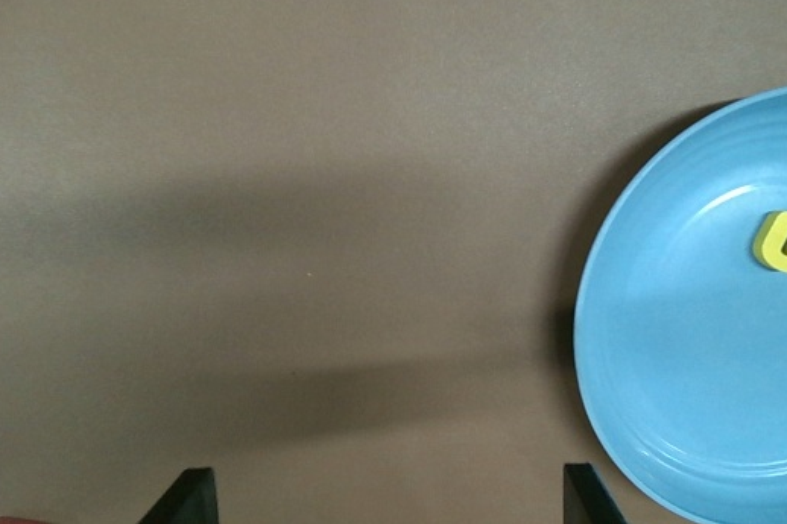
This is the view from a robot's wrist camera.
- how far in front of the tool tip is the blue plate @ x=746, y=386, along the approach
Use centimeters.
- Approximately 10.5 centimeters.
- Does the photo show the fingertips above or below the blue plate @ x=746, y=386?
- The fingertips appear below the blue plate @ x=746, y=386 in the photo.
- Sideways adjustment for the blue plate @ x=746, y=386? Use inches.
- It's 6.2 inches to the right.
